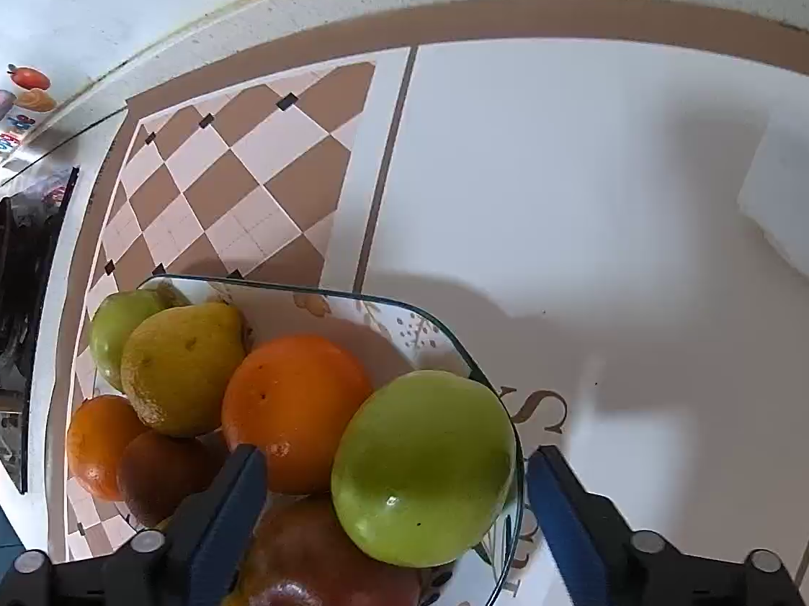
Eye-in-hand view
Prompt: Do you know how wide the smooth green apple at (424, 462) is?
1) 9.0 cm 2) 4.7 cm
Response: 2) 4.7 cm

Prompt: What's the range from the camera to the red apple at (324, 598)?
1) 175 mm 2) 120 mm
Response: 2) 120 mm

